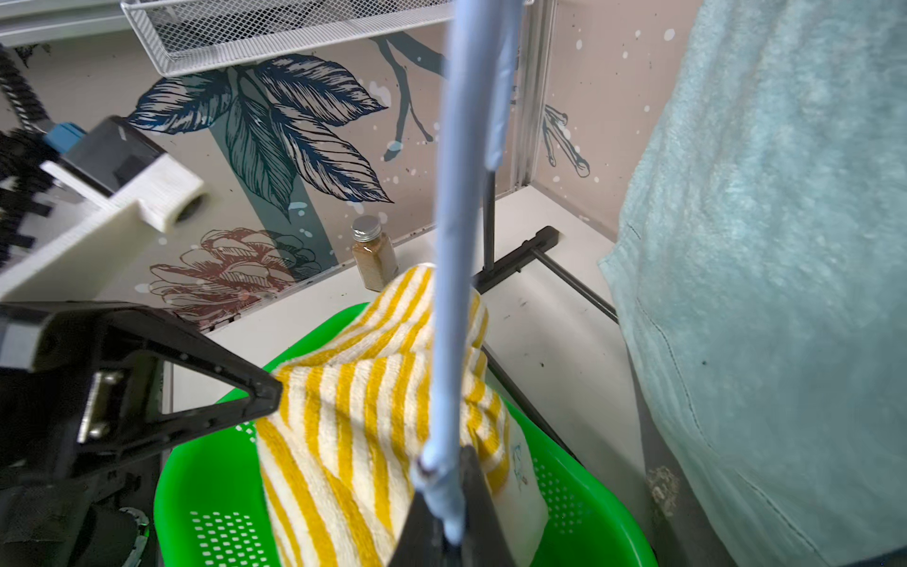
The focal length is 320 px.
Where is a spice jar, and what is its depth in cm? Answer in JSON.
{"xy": [373, 251], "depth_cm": 47.1}
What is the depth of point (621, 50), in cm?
47.9
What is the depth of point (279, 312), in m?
0.521
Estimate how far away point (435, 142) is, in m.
0.611
